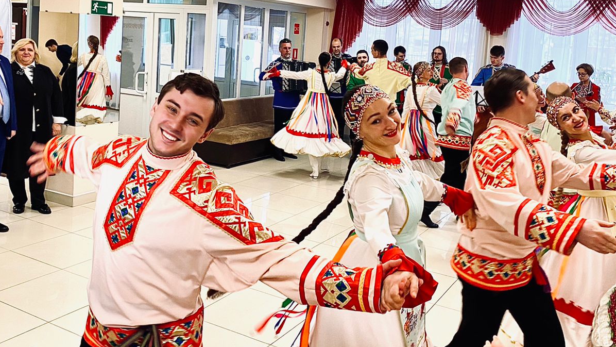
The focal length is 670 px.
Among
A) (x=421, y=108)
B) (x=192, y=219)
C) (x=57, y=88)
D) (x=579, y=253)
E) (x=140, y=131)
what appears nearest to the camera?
(x=192, y=219)

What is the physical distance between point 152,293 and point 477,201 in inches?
55.1

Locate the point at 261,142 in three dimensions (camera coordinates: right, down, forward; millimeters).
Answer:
(-634, -427, 9051)

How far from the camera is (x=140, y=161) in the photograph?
1.91 metres

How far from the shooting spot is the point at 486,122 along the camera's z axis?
3576mm

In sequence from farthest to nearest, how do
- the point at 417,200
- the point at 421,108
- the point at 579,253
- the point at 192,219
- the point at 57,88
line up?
the point at 421,108 > the point at 57,88 > the point at 579,253 > the point at 417,200 > the point at 192,219

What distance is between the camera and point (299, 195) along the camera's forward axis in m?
7.19

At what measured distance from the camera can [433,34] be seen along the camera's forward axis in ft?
37.4

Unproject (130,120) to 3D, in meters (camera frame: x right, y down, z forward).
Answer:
(-2.55, -0.76, 9.48)

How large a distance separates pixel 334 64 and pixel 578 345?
6.30 metres

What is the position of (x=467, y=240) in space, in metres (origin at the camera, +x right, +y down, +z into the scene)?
(0.67, 0.28, 2.84)

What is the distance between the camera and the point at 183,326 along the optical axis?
6.21ft

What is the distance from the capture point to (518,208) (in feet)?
8.05

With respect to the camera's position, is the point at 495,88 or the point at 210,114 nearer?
the point at 210,114

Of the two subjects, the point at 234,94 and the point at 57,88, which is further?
the point at 234,94

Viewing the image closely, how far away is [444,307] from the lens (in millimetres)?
4219

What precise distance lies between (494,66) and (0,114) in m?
6.31

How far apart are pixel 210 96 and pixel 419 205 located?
105 centimetres

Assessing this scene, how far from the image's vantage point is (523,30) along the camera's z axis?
1075 centimetres

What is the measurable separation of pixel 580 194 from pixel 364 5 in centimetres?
861

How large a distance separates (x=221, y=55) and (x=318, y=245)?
17.2 feet

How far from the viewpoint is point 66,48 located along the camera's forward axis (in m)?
5.78

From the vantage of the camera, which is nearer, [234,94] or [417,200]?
[417,200]
